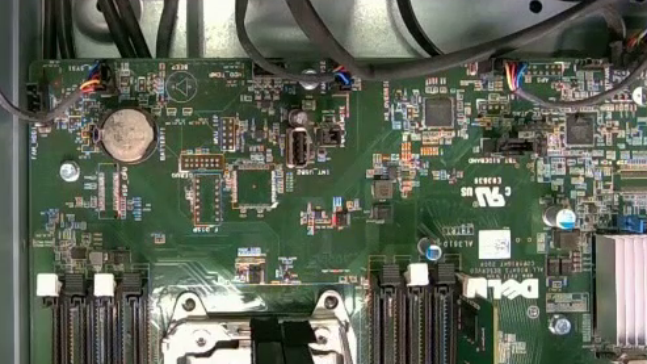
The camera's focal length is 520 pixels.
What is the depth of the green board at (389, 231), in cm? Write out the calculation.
Physical span ≈ 22.7 cm
Endpoints: (30, 186), (591, 257)
Span in the image = sqrt((591 - 30)^2 + (257 - 186)^2) = 565 px
Depth = focal length * physical span / span in the image = 520 * 22.7 / 565 = 20.9 cm
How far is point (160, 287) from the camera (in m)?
0.204
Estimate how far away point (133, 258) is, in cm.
20.4
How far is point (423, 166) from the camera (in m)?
0.207
